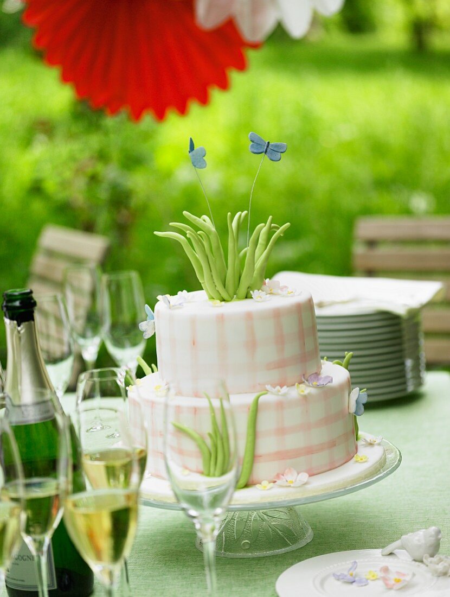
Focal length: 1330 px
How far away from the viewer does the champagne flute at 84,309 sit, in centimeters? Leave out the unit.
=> 196
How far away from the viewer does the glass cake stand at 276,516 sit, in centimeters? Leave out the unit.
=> 149
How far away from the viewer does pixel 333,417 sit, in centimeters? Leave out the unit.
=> 145
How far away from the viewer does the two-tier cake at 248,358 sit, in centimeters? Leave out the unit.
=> 142
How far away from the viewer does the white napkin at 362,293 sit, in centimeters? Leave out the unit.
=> 208
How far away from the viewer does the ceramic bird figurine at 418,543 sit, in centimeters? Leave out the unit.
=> 132
